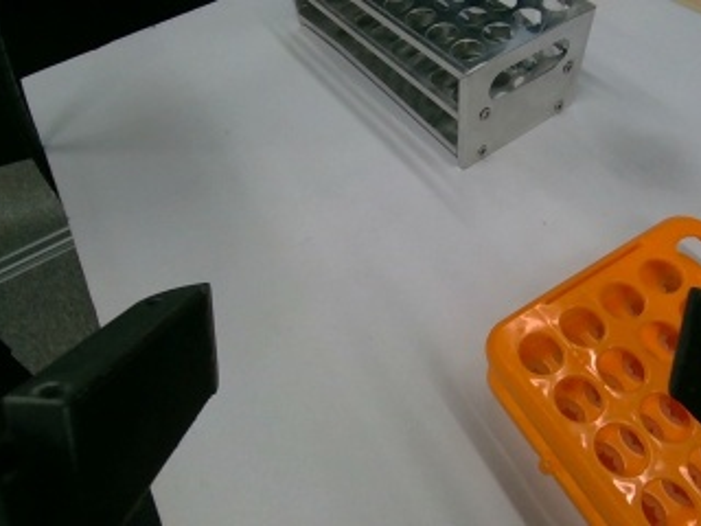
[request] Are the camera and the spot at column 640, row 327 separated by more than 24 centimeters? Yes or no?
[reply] no
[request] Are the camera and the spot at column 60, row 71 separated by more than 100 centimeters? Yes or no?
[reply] no
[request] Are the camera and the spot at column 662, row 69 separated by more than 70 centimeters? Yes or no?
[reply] no
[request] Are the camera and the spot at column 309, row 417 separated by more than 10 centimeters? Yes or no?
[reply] yes
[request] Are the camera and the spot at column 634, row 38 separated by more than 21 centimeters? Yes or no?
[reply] yes
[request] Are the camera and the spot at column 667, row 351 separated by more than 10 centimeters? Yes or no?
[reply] yes
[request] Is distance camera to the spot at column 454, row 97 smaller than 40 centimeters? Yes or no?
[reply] yes
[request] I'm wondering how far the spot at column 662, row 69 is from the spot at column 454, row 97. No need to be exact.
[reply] approximately 18 centimeters
